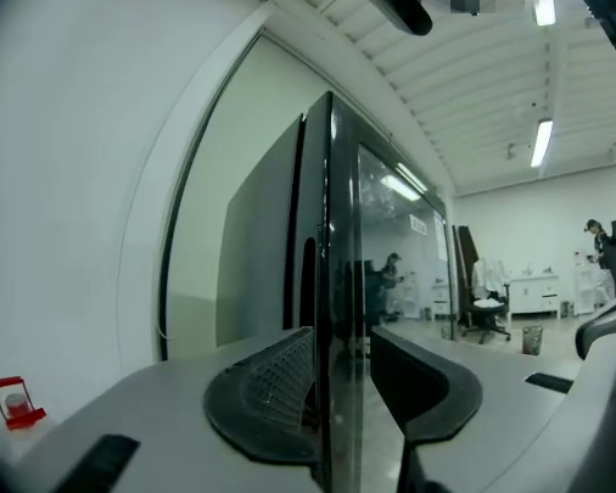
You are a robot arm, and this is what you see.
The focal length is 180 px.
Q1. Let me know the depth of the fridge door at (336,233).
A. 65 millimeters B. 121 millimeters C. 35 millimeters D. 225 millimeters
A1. B

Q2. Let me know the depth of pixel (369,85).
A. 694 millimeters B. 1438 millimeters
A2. B

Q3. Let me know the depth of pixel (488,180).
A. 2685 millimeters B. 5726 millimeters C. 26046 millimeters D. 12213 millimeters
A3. A

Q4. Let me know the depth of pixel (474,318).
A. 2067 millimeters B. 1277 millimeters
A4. A

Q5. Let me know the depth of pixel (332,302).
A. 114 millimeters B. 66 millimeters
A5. A

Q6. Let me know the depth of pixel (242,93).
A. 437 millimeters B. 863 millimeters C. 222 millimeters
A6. B

